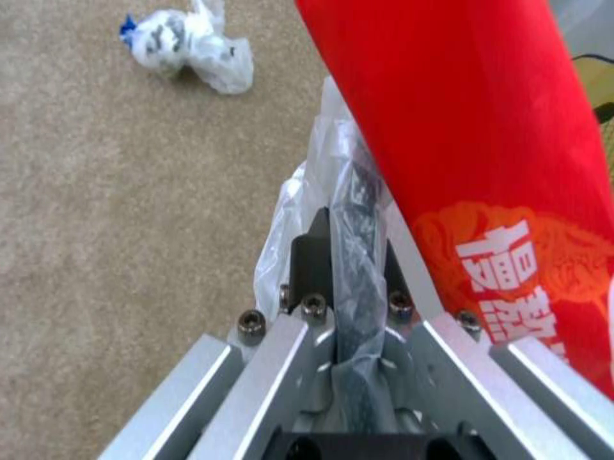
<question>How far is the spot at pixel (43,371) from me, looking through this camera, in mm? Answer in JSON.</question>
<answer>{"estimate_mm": 298}</answer>
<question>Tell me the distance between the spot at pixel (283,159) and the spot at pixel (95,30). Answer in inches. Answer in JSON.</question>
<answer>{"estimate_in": 11.4}</answer>
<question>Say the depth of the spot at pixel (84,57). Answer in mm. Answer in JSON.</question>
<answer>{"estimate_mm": 406}</answer>
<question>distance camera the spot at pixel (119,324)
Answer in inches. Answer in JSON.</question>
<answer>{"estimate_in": 12.6}</answer>
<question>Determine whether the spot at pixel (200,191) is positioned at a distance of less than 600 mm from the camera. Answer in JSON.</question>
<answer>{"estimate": true}</answer>
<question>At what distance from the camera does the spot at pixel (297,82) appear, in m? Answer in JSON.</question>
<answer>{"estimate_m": 0.452}</answer>
